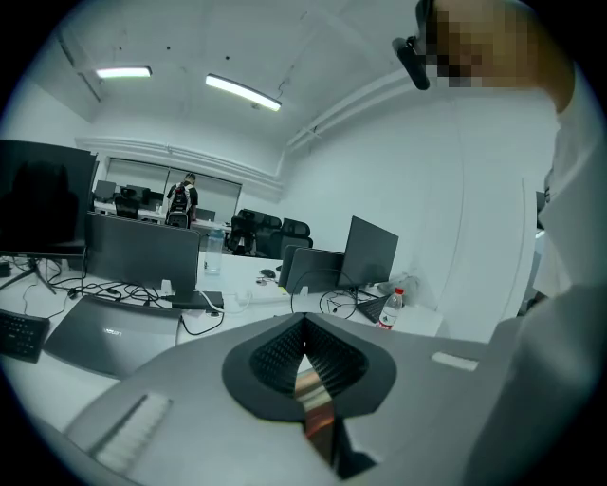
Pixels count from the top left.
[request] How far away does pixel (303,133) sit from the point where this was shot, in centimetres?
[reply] approximately 223cm
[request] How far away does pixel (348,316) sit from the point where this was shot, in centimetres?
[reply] approximately 60cm
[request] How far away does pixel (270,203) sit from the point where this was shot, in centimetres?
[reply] approximately 345cm
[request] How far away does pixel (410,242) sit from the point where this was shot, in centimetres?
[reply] approximately 111cm
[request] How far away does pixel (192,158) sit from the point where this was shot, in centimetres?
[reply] approximately 219cm
